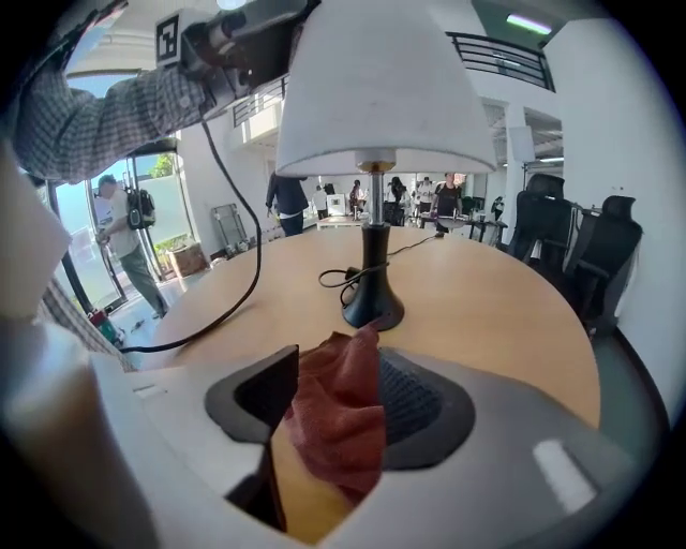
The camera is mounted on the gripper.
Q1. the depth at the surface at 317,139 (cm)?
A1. 7

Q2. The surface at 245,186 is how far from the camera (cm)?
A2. 325

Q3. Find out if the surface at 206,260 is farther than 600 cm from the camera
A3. No

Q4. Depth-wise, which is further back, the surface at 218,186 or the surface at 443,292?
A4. surface at 218,186

